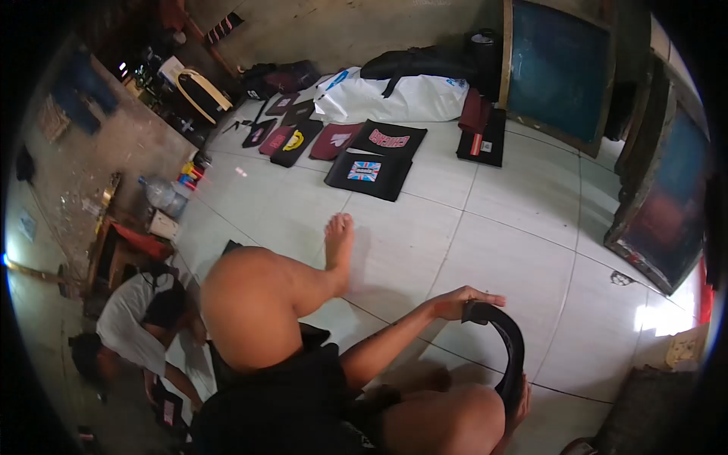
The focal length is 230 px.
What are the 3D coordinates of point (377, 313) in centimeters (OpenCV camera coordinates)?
(4.1, 23.7, 64.2)

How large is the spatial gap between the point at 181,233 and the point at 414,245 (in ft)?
4.880

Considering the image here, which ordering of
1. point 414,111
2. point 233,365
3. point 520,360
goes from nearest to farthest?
point 233,365 < point 520,360 < point 414,111

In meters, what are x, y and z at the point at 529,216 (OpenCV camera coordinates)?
(0.497, -0.044, 0.573)

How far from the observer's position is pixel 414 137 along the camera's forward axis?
822 millimetres

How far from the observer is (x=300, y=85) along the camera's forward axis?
1275 mm

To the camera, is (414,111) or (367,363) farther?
(414,111)

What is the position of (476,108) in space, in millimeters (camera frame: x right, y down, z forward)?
(434, -472, 734)

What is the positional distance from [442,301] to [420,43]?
1.131 meters

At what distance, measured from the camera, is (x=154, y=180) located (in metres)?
1.167

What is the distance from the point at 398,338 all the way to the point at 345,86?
1.020m

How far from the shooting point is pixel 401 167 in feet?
2.576

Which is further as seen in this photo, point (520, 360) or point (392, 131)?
point (392, 131)

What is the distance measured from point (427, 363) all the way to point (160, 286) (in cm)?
107.6

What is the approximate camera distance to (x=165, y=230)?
1.165m

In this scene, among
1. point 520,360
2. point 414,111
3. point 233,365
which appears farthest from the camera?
point 414,111

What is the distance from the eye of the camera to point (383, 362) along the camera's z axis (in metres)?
0.379

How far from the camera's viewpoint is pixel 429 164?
0.760 metres

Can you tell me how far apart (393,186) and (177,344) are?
1.282m

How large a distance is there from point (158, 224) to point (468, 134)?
71.58 inches

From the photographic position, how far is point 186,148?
1.262 meters

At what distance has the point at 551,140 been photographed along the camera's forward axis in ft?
2.037
